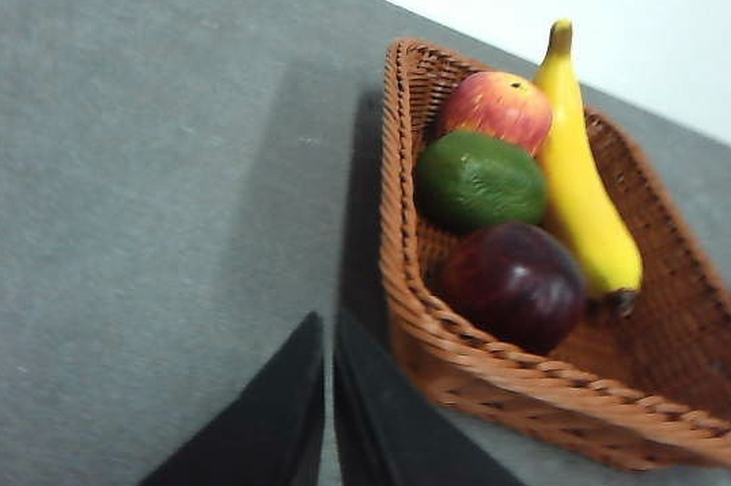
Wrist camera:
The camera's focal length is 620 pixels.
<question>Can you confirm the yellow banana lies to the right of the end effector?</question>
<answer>yes</answer>
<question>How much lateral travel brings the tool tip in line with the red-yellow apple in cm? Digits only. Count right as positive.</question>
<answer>10.2</answer>
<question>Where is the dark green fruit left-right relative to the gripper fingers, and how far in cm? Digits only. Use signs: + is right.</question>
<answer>8.0</answer>
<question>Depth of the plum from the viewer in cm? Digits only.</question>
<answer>26.4</answer>
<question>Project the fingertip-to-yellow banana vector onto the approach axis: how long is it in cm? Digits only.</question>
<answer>24.8</answer>
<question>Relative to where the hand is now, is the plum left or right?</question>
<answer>right</answer>
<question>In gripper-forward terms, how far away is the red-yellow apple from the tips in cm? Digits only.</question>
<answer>26.7</answer>
